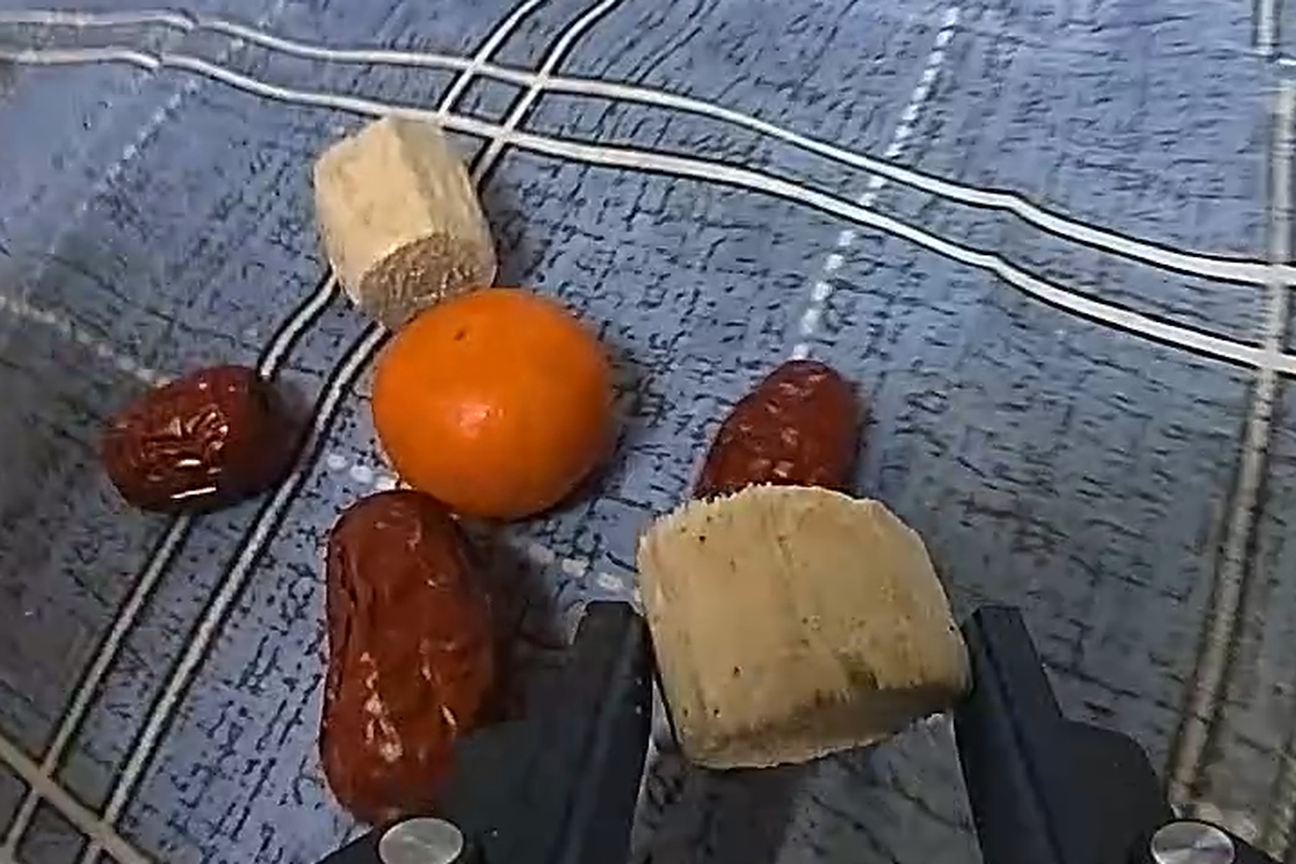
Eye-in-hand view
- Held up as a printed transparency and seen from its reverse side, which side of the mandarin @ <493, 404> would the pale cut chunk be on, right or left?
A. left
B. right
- A
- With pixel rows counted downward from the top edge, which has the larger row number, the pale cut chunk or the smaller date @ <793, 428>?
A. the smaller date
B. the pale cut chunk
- B
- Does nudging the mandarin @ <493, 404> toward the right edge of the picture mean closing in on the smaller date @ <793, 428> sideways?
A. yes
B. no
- A
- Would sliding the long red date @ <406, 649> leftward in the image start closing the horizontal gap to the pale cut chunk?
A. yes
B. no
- B
